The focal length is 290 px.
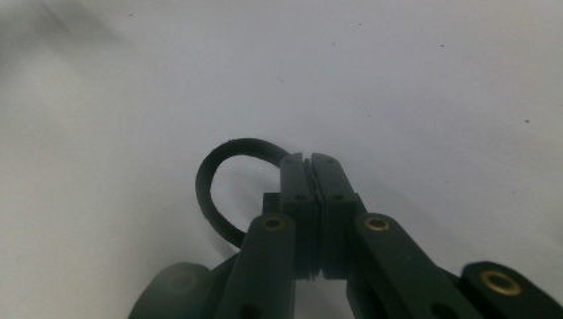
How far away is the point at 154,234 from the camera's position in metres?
0.130

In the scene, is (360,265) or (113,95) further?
(113,95)

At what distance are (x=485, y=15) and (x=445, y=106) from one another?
8.9 centimetres

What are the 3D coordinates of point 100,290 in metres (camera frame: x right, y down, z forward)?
(-0.075, 0.054, 0.119)

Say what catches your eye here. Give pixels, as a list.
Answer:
- ring (222, 180)

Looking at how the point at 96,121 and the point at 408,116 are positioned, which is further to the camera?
the point at 96,121

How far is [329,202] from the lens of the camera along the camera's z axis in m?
0.075

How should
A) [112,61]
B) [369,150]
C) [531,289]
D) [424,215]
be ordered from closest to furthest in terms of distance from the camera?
1. [531,289]
2. [424,215]
3. [369,150]
4. [112,61]

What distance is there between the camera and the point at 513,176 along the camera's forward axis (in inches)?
4.83

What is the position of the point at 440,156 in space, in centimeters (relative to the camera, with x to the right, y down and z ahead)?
(7.3, -0.1, 13.2)

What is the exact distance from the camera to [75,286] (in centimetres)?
12.1

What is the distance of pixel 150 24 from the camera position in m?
0.232

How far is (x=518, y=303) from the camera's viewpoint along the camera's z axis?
0.048 meters

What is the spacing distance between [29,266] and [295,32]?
7.77 inches

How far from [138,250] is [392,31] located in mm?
194

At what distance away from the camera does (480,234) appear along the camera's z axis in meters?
0.111

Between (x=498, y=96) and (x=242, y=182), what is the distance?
137 mm

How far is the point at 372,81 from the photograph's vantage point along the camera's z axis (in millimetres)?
165
